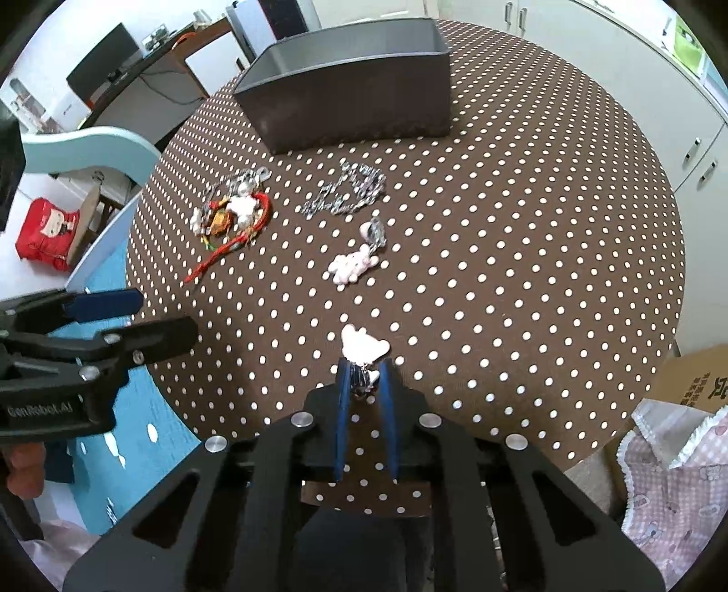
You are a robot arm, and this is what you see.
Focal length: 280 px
| which farther the white charm at pixel (364, 343) vs the point at (480, 79) | The point at (480, 79). |
| spatial distance the point at (480, 79) to the white charm at pixel (364, 343) | 261 mm. |
| the point at (311, 378) observed depth | 138 mm. |
| the point at (385, 127) depth value | 171 mm. |
